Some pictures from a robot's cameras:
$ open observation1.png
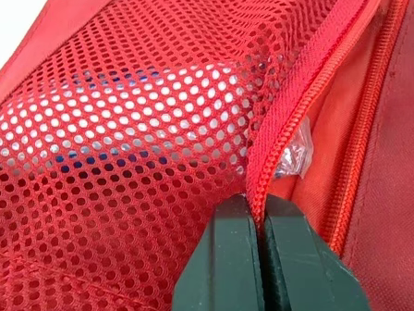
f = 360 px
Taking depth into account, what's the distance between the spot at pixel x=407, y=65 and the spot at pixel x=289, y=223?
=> 9.1 cm
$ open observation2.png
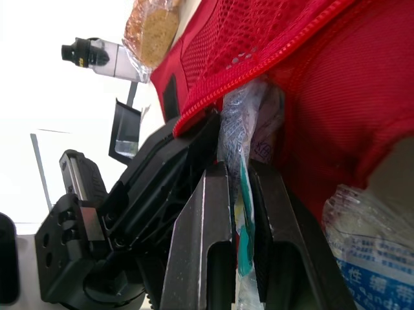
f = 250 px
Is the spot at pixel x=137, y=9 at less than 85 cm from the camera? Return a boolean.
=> true
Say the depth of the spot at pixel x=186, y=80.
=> 16.3 cm
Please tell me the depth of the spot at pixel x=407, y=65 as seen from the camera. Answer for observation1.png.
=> 12.9 cm
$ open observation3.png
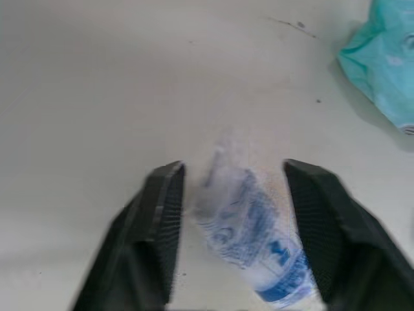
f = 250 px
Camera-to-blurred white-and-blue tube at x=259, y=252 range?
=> 10.6 cm
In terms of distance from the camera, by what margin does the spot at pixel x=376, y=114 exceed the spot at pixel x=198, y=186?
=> 3.9 cm
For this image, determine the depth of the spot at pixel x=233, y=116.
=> 11.3 cm
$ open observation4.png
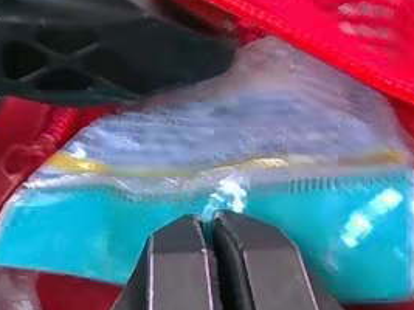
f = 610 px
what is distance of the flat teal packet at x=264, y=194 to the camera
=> 10.2 cm
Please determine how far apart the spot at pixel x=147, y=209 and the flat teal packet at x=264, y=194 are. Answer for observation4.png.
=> 2.0 cm
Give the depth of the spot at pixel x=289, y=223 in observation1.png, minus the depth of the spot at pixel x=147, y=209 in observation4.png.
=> -3.4 cm
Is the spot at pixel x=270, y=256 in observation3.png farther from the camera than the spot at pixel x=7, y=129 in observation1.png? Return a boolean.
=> false
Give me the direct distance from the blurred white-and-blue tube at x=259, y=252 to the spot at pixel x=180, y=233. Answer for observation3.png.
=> 3.5 cm
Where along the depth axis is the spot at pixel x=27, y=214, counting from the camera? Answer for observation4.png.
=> 10.9 cm
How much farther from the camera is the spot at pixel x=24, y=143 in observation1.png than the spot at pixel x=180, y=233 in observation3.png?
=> 2.3 cm
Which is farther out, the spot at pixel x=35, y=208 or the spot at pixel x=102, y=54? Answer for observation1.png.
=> the spot at pixel x=102, y=54
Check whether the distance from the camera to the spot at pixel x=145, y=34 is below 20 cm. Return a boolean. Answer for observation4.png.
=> true
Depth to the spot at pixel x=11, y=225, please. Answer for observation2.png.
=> 12.4 cm
